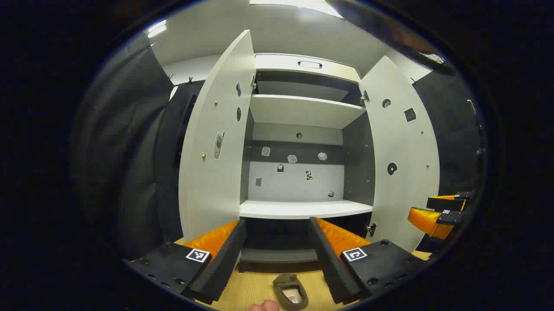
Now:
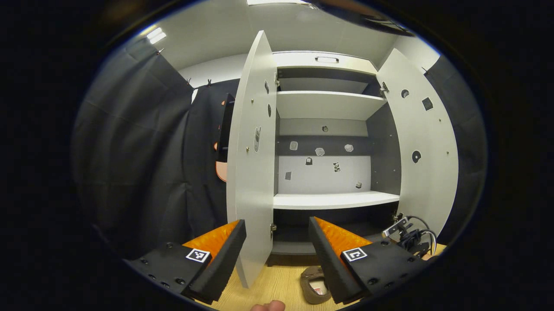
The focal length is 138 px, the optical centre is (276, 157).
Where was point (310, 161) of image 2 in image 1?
[281, 168]
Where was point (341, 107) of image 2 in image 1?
[318, 115]
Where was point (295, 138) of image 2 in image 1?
[267, 144]
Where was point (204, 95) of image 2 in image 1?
[182, 93]
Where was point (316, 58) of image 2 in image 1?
[298, 63]
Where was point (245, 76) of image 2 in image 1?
[211, 77]
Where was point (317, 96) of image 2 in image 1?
[293, 101]
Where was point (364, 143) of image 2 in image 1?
[339, 152]
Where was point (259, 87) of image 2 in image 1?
[228, 89]
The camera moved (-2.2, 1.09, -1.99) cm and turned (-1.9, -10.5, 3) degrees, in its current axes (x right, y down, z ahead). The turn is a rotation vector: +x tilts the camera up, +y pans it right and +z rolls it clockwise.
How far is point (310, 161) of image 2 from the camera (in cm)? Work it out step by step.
In image 1: (281, 168)
Lens distortion: small
Without the rotation = (281, 168) rotated by (1.9, 10.5, -3) degrees = (307, 163)
Parallax in x = 307 - 310 = -3 px, too small to triangulate
Depth by eye ≈ 73.9 cm
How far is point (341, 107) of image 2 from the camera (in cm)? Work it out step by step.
In image 1: (318, 115)
Lens distortion: too large to triangulate
Depth by eye ≈ 57.4 cm
